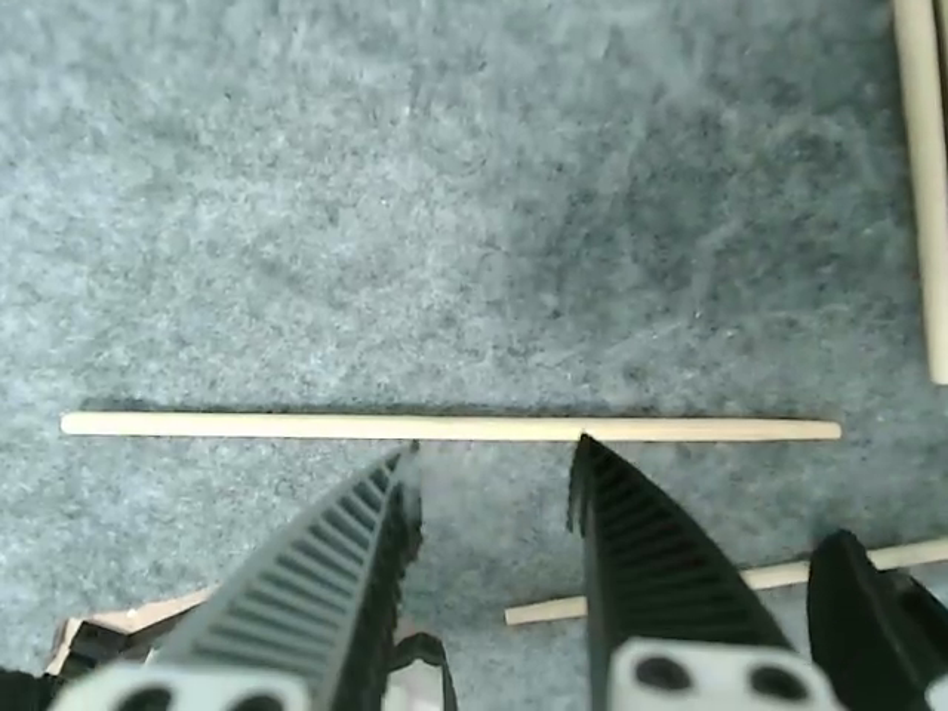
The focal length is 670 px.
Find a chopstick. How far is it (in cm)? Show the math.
Pixel: (446, 427)
Edge pixels: (61, 423), (840, 432)
Size in the image = sqrt((840 - 61)^2 + (432 - 423)^2) = 779 px
True size ≈ 20.0 cm
Distance from the camera = focal length * true size / size in the image = 670 * 20.0 / 779 = 17.2 cm
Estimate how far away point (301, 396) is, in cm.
16.9
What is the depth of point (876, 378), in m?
0.165
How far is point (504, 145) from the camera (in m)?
0.138
